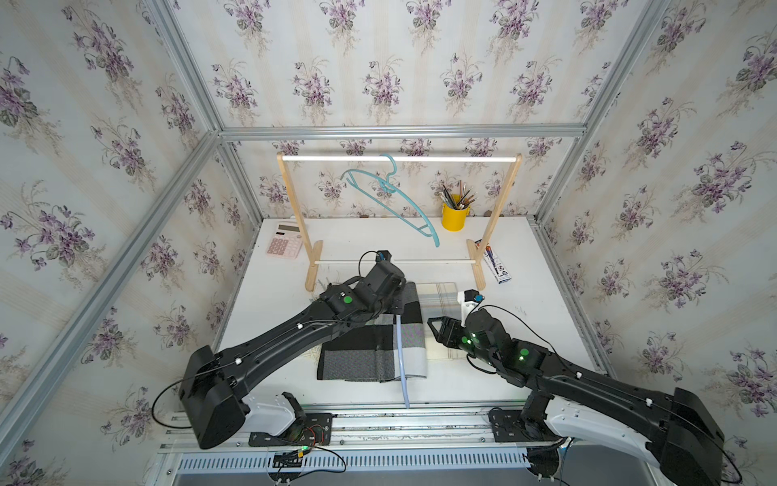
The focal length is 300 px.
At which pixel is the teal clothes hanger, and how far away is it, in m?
(420, 230), 0.821 m
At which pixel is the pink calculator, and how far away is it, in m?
(285, 241), 1.129 m
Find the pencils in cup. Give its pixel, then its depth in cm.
(465, 198), 114.1 cm
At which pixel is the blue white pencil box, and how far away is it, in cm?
(501, 274), 104.5 cm
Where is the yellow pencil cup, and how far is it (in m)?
(453, 220), 1.167 m
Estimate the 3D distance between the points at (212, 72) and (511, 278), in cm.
112.6
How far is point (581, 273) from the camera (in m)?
1.037
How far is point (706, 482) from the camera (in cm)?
40.6
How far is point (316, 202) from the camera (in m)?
1.212
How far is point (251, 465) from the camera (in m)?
0.706
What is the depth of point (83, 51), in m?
0.560
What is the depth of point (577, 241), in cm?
106.5
